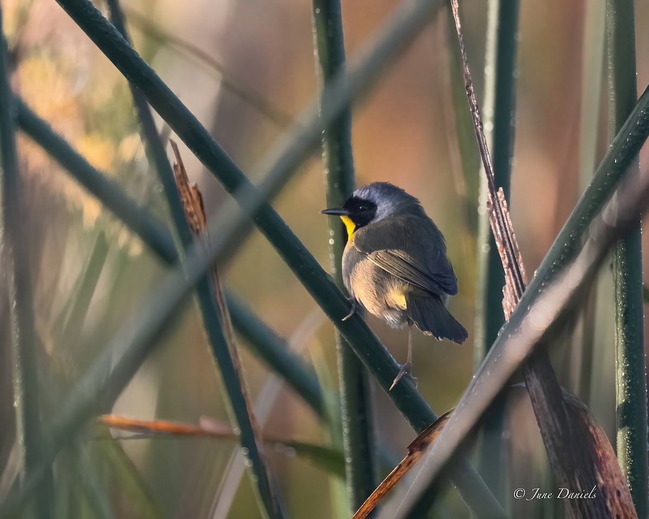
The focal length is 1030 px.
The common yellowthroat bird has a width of 6 cm.
